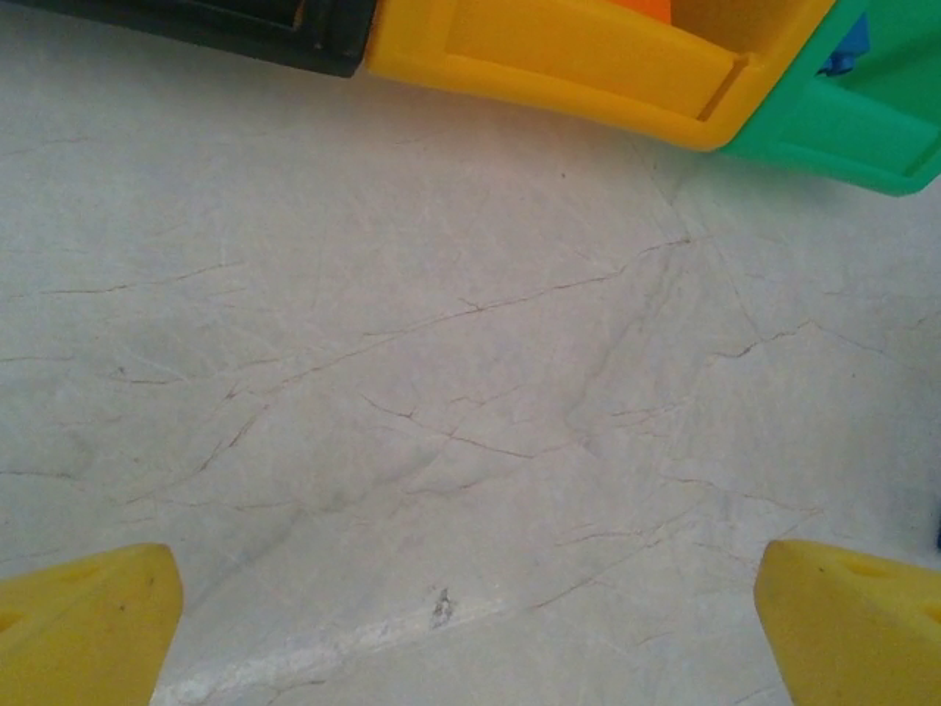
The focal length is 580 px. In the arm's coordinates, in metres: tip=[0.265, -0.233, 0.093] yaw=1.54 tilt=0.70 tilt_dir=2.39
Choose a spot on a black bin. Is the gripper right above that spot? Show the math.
Black bin: pixel (221, 31)
Spot straight below the gripper: (332, 496)
Gap right in the picture ≈ -0.034 m
Gap up in the picture ≈ 0.102 m
Picture right, in the arm's axes = (cos(yaw), sin(yaw)) = (cos(1.54), sin(1.54)) = (0.031, 1.000)
Picture up, in the arm's axes = (-sin(yaw), cos(yaw)) = (-1.000, 0.031)
Move = gap right * picture right + gap up * picture up = -0.034 * (0.031, 1.000) + 0.102 * (-1.000, 0.031) = (-0.103, -0.031) m
New position = tip + move = (0.265, -0.233) + (-0.103, -0.031) = (0.162, -0.264) m
Distance to move = sqrt((-0.103)^2 + (-0.031)^2) = 0.108 m
Lined up (within 0.02 m)? 0.108 >= 0.02, so no
